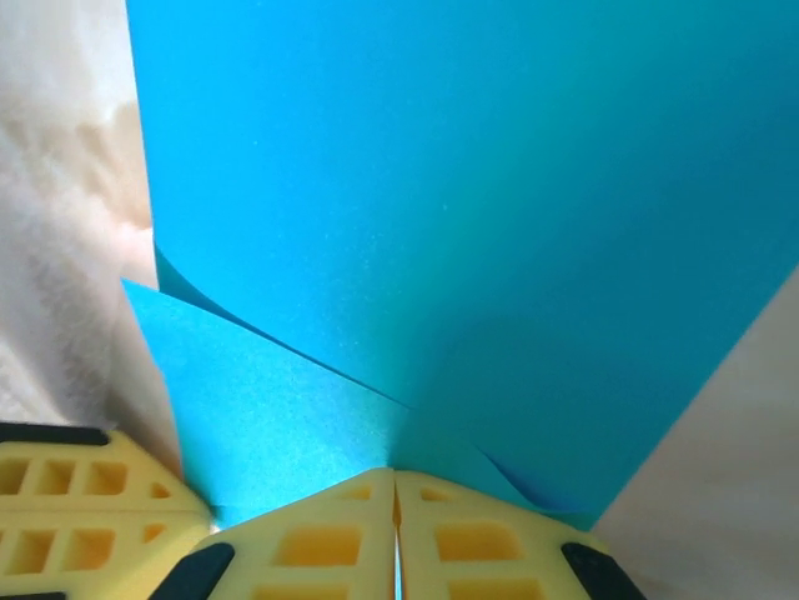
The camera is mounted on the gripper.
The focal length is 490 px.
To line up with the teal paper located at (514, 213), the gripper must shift right.
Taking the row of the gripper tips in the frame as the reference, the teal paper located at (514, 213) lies above it.
